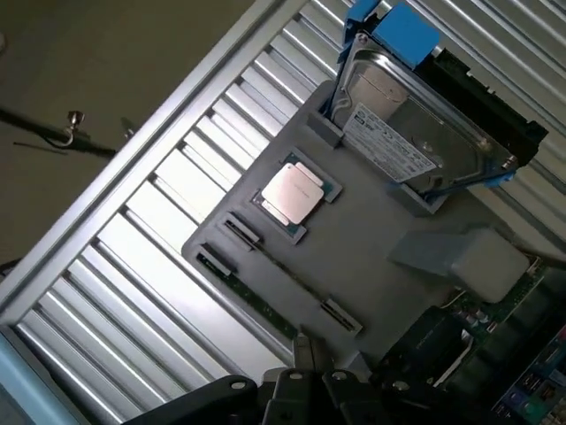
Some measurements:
If you convert top-origin pixel y to y-up coordinates using y' = height - y, which has the smaller y', the hard drive or the ram?
Answer: the ram
If this photo were mirrored left to right, would the hard drive end up on the right half?
Answer: no
Splitting the image down the middle, would the left piece hold more or less of the hard drive than the right piece?
Answer: less
Suppose we store range-from-camera for the ram and the hard drive. Which gets the maximum of the two ranges, the ram or the hard drive?
Answer: the ram
